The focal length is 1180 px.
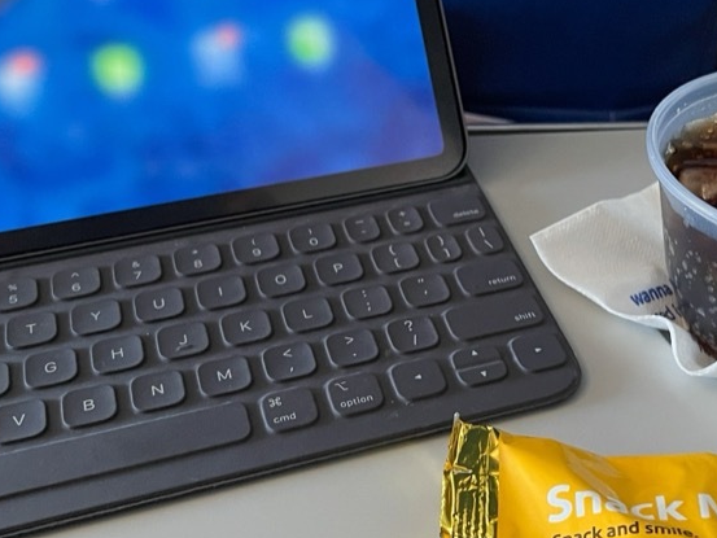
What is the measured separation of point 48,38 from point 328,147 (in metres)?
0.13

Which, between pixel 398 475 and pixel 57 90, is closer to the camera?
pixel 398 475

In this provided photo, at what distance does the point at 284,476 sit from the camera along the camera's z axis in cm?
46

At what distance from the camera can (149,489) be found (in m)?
0.45

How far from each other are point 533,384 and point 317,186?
0.15 metres

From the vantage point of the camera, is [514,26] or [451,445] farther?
[514,26]

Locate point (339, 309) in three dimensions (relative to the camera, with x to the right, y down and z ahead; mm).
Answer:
(-8, 17, 514)

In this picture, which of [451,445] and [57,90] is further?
[57,90]

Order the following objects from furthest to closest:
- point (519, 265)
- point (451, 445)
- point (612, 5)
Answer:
1. point (612, 5)
2. point (519, 265)
3. point (451, 445)

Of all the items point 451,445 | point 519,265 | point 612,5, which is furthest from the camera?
point 612,5

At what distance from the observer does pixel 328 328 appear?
1.66 ft

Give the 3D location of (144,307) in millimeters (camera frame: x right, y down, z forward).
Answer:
(-90, 16, 515)

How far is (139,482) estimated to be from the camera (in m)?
0.45

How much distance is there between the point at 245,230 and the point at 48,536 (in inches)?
6.7

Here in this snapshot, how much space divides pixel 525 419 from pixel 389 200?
0.14 meters

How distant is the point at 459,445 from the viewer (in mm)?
435

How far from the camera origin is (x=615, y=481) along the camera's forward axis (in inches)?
16.5

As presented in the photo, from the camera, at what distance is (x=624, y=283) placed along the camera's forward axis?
527 mm

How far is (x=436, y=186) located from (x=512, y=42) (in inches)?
5.6

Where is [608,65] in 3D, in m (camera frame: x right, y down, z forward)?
(0.15, -0.12, 0.68)

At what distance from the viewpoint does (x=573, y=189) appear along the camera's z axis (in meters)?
0.60

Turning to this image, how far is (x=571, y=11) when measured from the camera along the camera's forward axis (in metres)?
0.66

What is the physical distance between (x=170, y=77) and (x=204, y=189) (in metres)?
0.05
